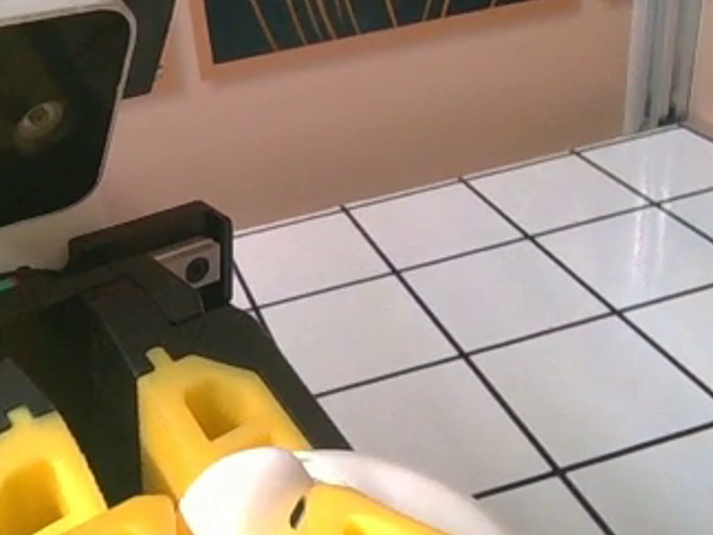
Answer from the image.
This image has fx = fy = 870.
Q: Please tell me the depth of the point at (373, 45) as seen from the camera. [millimeters]
A: 719 mm
Q: Camera-to-point at (467, 432) range (millimeters)?
A: 475 mm
Q: camera-to-point at (498, 362) minus camera-to-point at (544, 467) (millimeters)?
A: 69 mm
Q: Check which of the point at (216, 287) and the point at (681, 155) is farther from the camera.
A: the point at (681, 155)
